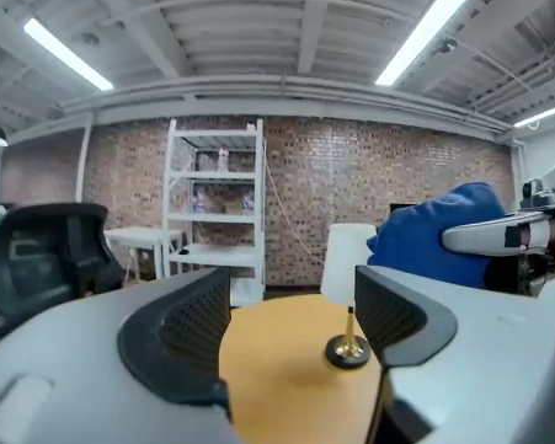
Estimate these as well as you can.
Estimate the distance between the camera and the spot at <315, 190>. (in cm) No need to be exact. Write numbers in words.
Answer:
Two hundred thirty-two centimetres.
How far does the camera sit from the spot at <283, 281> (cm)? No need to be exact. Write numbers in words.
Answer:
Two hundred forty-four centimetres.
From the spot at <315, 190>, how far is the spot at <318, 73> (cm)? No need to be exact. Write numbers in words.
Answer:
One hundred sixty-one centimetres.
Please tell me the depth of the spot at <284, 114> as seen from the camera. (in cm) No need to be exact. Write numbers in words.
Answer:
Two hundred fifteen centimetres.
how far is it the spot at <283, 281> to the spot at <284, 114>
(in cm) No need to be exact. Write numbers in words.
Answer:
Two hundred eighteen centimetres.
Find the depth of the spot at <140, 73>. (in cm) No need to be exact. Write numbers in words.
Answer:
One hundred seventy-five centimetres.
